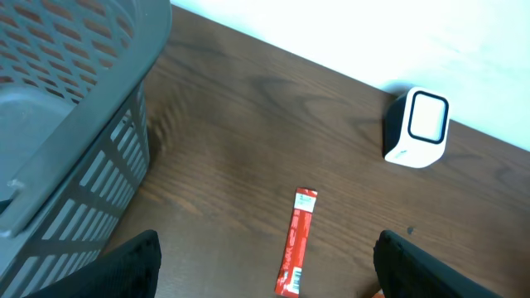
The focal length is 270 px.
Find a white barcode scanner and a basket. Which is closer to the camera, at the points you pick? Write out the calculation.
White barcode scanner: pixel (416, 117), depth ≈ 45.4 cm
Basket: pixel (81, 45), depth ≈ 24.7 cm
Compare the depths: 24.7 < 45.4
Closer: basket
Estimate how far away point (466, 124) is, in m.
0.583
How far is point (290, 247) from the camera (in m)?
0.398
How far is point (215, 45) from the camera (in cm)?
50.1
